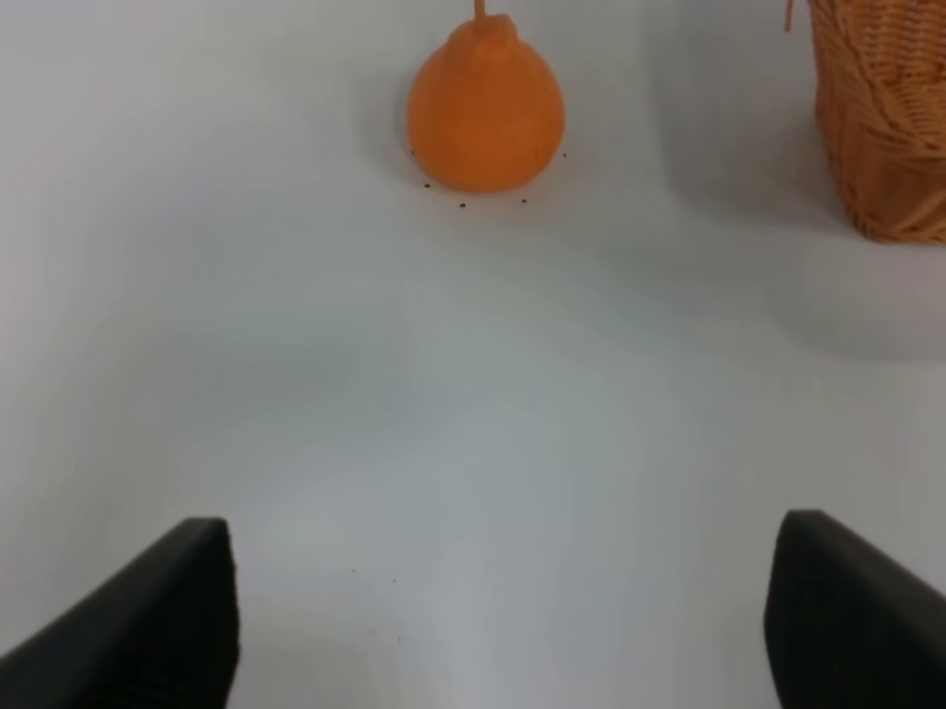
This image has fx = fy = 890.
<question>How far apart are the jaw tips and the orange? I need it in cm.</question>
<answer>36.7</answer>
